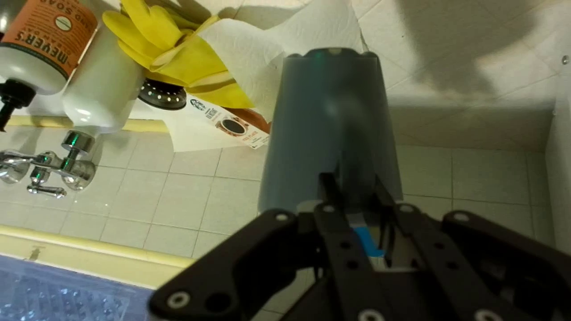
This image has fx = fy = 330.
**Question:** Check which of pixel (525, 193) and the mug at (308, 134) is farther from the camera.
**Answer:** Pixel (525, 193).

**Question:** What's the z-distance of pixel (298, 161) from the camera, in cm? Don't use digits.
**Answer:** Eighteen centimetres.

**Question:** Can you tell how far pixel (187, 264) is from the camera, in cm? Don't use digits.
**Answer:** Sixty-two centimetres.

